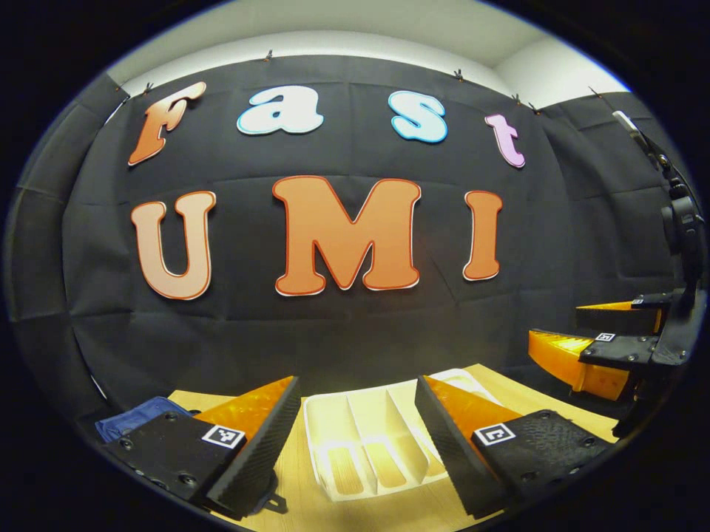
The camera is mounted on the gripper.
the surface at (379, 194) to the surface at (251, 180) straight line = 33.4 cm
the surface at (266, 438) to the surface at (211, 403) straight line = 80.1 cm
the surface at (419, 230) to the surface at (259, 431) straight line = 64.0 cm
the surface at (379, 194) depth value = 59.1 cm
